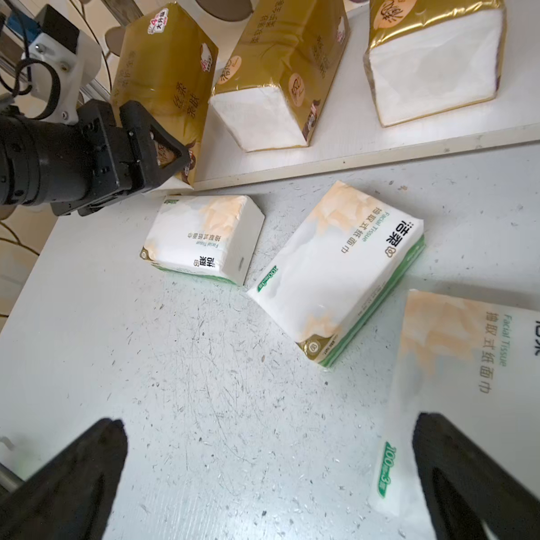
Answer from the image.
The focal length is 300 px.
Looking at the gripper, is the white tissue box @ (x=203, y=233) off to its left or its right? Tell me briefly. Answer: That's left.
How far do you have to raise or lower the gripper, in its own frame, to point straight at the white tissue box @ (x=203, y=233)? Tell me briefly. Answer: Move the gripper 0.035 m down.
